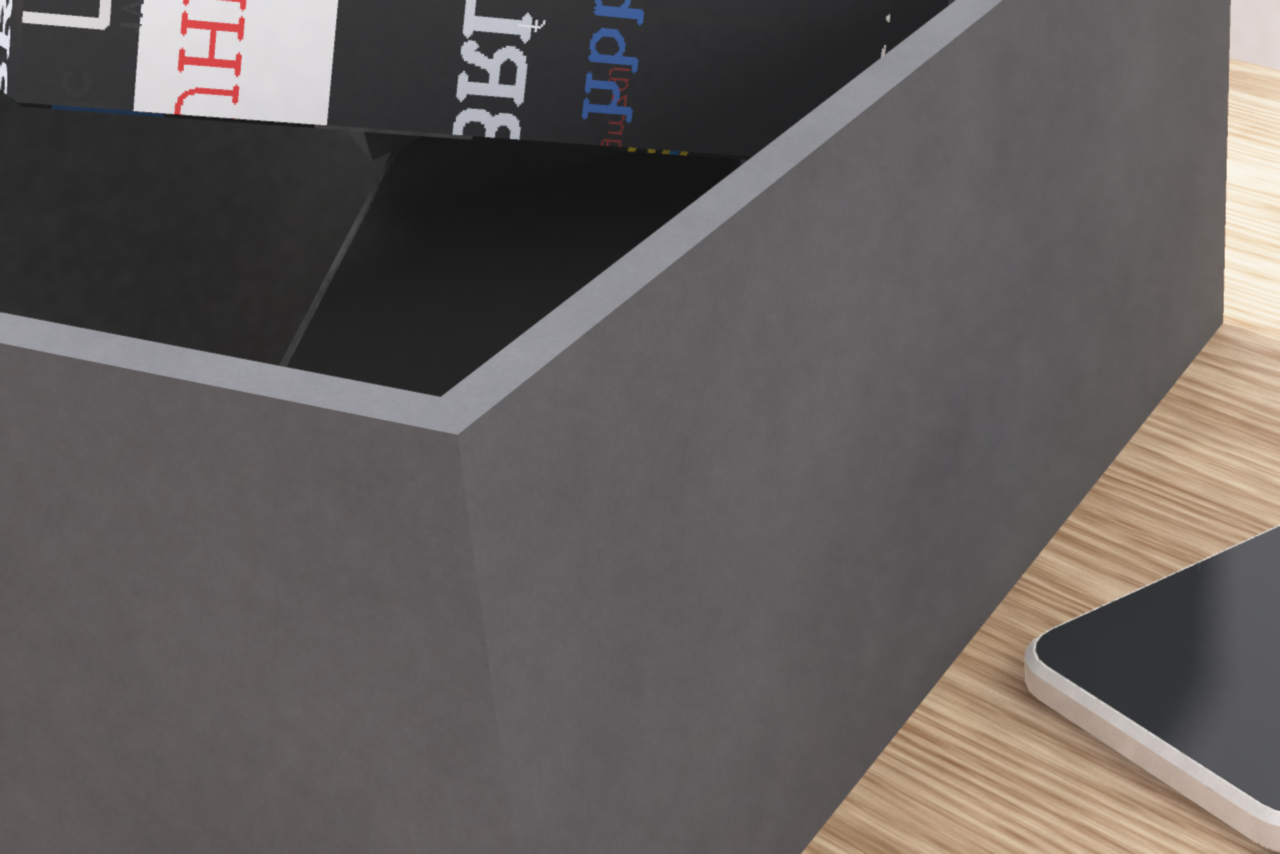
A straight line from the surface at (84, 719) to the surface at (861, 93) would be 6.2 in long.
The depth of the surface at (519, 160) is 20.2 in.
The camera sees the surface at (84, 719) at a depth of 14.7 in.
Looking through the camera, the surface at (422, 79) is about 17.8 in away.
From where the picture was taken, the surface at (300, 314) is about 23.4 in away.
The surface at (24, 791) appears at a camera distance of 15.4 in.
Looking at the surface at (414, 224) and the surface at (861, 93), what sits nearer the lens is the surface at (861, 93).
